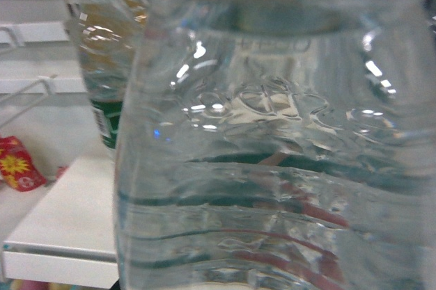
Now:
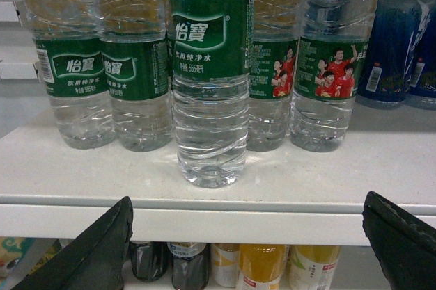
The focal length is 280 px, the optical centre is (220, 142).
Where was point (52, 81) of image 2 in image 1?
[108, 136]
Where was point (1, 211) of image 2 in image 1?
[73, 265]
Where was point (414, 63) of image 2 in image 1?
out of view
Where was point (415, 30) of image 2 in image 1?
out of view
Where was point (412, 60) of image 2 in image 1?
out of view
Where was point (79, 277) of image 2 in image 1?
on the gripper
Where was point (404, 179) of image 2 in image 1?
out of view
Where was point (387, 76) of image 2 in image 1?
out of view
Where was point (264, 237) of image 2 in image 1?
out of view
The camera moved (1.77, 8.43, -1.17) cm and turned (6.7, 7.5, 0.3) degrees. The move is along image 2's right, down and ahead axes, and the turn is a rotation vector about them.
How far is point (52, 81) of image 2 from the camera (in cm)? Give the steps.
In image 1: (108, 136)
Lens distortion: small
Without the rotation = (108, 136) rotated by (-6.7, -7.5, -0.3) degrees = (62, 170)
Shift in y = 170 − 81 = 89 px
Pixels from centre = 170 − 142 = 28 px
Depth = (focal length × move down − pixels from centre × move ahead) / shift = (280 × 8.43 − 28 × (-1.17)) / 89 = (2360.4 − (-32.76)) / 89 = 2393.16 / 89 = 26.9 cm
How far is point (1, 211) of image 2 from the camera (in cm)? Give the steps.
In image 1: (73, 265)
Lens distortion: small
Without the rotation = (73, 265) rotated by (-6.7, -7.5, -0.3) degrees = (11, 321)
Shift in y = 321 − 211 = 110 px
Pixels from centre = 321 − 142 = 179 px
Depth = (focal length × move down − pixels from centre × move ahead) / shift = (280 × 8.43 − 179 × (-1.17)) / 110 = (2360.4 − (-209.43)) / 110 = 2569.83 / 110 = 23.4 cm
